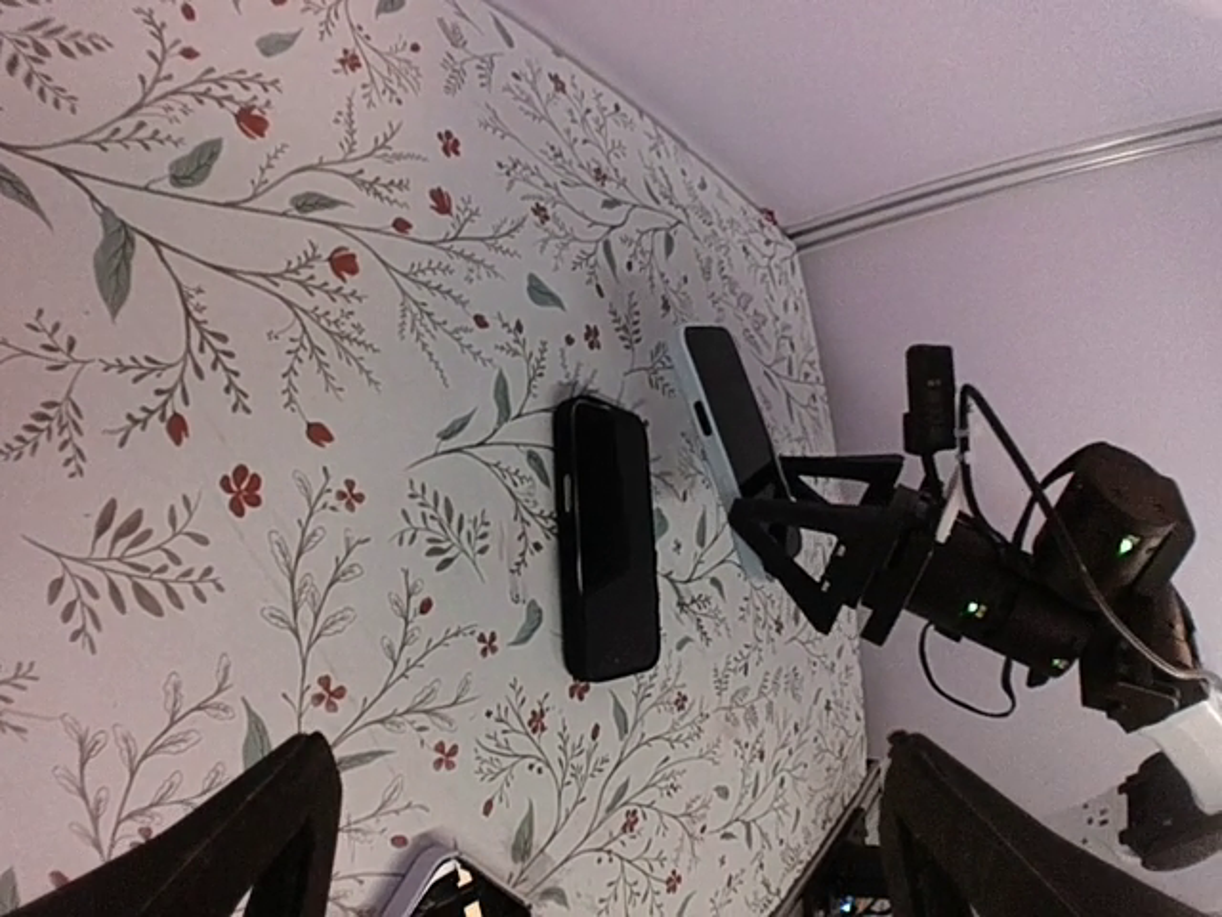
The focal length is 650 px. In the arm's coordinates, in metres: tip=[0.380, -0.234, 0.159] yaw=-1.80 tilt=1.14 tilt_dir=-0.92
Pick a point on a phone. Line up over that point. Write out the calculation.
Phone: pixel (604, 497)
Going straight down, the gripper lands at: (228, 696)
Offset right in the picture ≈ 0.187 m
Offset up in the picture ≈ 0.107 m
Picture right, in the arm's axes = (cos(yaw), sin(yaw)) = (cos(-1.80), sin(-1.80)) = (-0.227, -0.974)
Picture up, in the arm's axes = (-sin(yaw), cos(yaw)) = (0.974, -0.227)
Move = offset right · picture right + offset up · picture up = 0.187 · (-0.227, -0.974) + 0.107 · (0.974, -0.227) = (0.062, -0.206) m
Target = tip + move = (0.380, -0.234) + (0.062, -0.206) = (0.442, -0.440) m
Distance to move = √(0.062² + (-0.206)²) = 0.215 m
Lined up before the move (within 0.02 m)? 0.215 ≥ 0.02, so no
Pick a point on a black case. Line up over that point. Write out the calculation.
Black case: pixel (608, 644)
Going straight down, the gripper lands at: (228, 696)
Offset right in the picture ≈ 0.194 m
Offset up in the picture ≈ 0.030 m
Picture right, in the arm's axes = (cos(yaw), sin(yaw)) = (cos(-1.80), sin(-1.80)) = (-0.227, -0.974)
Picture up, in the arm's axes = (-sin(yaw), cos(yaw)) = (0.974, -0.227)
Move = offset right · picture right + offset up · picture up = 0.194 · (-0.227, -0.974) + 0.030 · (0.974, -0.227) = (-0.015, -0.196) m
Target = tip + move = (0.380, -0.234) + (-0.015, -0.196) = (0.365, -0.430) m
Distance to move = √((-0.015)² + (-0.196)²) = 0.197 m
Lined up before the move (within 0.02 m)? 0.197 ≥ 0.02, so no
